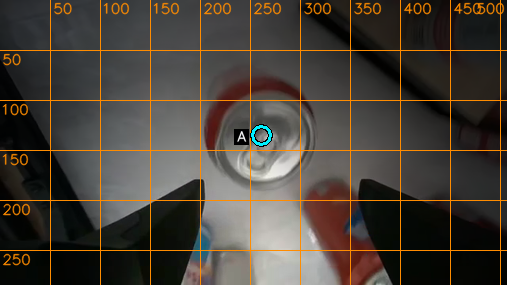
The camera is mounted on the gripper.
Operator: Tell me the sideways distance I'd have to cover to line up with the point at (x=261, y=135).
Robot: left 0.7 cm
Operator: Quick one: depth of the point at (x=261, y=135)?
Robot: approximately 12.9 cm
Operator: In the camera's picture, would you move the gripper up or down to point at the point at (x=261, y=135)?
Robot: up
